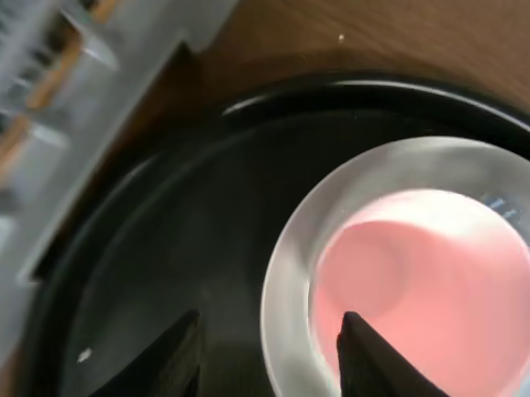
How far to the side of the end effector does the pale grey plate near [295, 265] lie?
Right 1.4 cm

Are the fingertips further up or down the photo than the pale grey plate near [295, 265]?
Down

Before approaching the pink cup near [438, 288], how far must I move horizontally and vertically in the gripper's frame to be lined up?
Right 9.7 cm / down 6.2 cm

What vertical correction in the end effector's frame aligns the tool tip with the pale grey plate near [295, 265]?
Down 4.6 cm

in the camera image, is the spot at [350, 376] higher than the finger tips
No

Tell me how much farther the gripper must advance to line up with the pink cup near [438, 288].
9.5 cm

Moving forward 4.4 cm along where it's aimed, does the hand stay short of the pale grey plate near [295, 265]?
Yes

